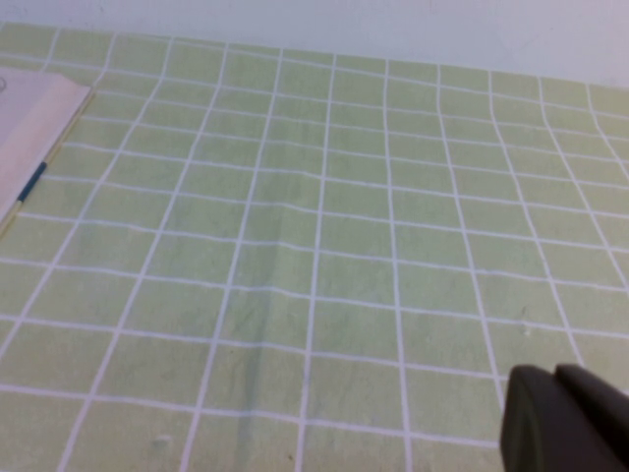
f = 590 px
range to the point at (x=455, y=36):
54.6 centimeters
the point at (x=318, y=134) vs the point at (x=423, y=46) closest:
the point at (x=318, y=134)
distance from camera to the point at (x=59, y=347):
28.7 centimeters
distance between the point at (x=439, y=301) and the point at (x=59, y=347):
20.1 centimeters
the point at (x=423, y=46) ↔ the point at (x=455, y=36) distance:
3.0 centimeters
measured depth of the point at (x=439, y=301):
34.0 centimeters
